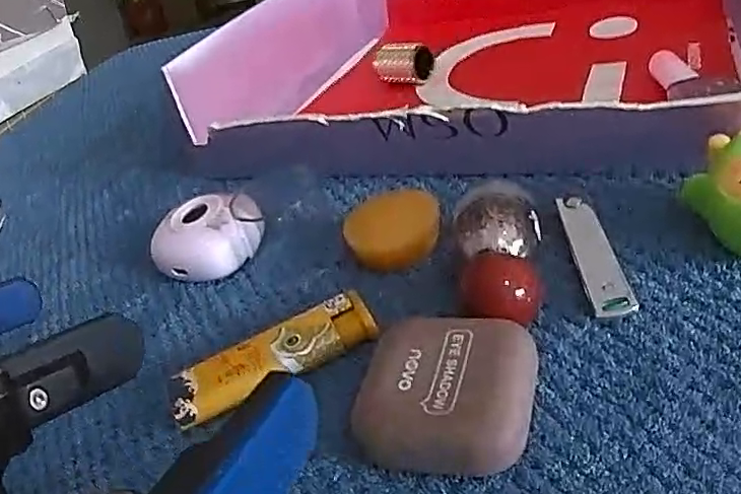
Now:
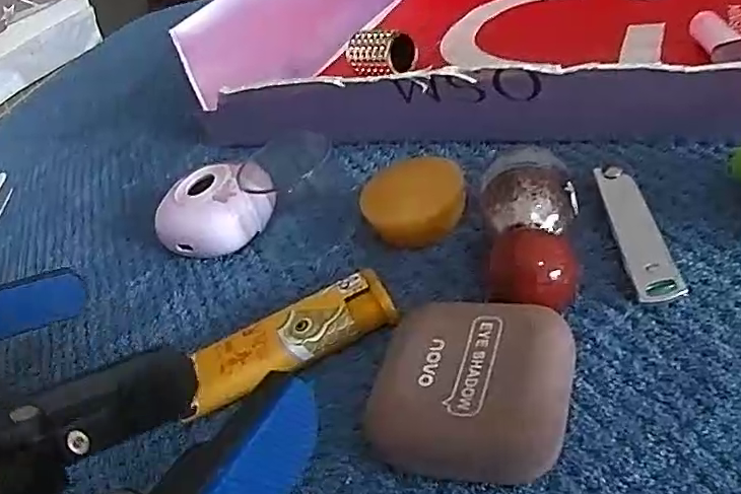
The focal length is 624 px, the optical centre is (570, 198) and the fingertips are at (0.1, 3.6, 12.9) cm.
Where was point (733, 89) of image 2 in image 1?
[685, 124]
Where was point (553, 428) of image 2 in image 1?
[518, 427]
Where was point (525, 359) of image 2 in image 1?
[493, 367]
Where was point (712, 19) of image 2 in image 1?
[670, 58]
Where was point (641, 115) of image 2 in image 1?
[600, 149]
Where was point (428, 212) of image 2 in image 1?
[406, 239]
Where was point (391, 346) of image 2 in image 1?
[374, 356]
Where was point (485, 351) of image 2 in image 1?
[457, 359]
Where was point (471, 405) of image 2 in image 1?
[445, 405]
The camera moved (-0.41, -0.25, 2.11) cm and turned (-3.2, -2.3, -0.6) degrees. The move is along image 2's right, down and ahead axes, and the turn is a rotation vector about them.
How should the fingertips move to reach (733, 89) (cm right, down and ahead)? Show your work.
In image 1: (685, 124)
Lens distortion: too large to triangulate
Estimated depth ≈ 21.5 cm
Right of the camera ≈ 5.8 cm
Down from the camera ≈ -3.9 cm
From the fingertips = (right, down, depth) - fingertips = (5.8, -3.9, 21.5) - (0.1, 3.6, 12.9) = (5.7, -7.5, 8.6) cm
Between the fingers? no
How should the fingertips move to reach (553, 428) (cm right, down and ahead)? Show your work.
In image 1: (518, 427)
Lens distortion: small
With the camera's turn undone = (518, 427) rotated by (3.2, 2.3, 0.6) degrees = (542, 387)
Parallax in y = 387 - 428 = -41 px
Pixels from centre = 387 - 198 = 189 px
Depth = (focal length · move down - pixels from centre · move ahead) / parallax = (624 · (-0.25) - 189 · 2.11) / (-41) = (-156 - 398.79) / (-41) = -554.79 / (-41) = 13.5 cm
Right of the camera ≈ -0.4 cm
Down from the camera ≈ 5.2 cm
From the fingertips = (right, down, depth) - fingertips = (-0.4, 5.2, 13.5) - (0.1, 3.6, 12.9) = (-0.5, 1.6, 0.6) cm
Between the fingers? maybe
